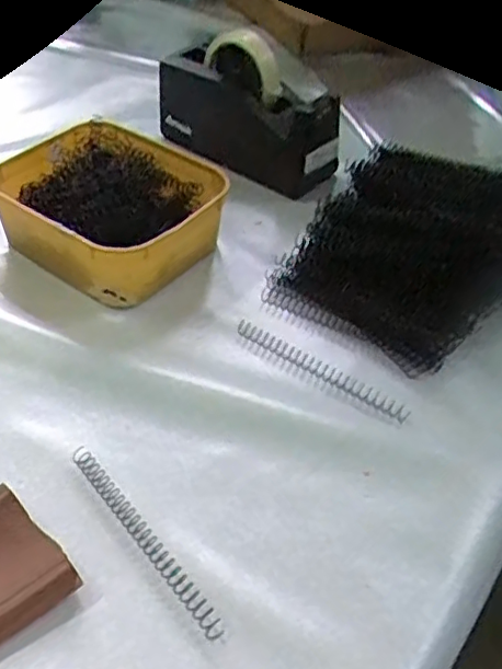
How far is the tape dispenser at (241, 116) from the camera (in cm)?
70.1
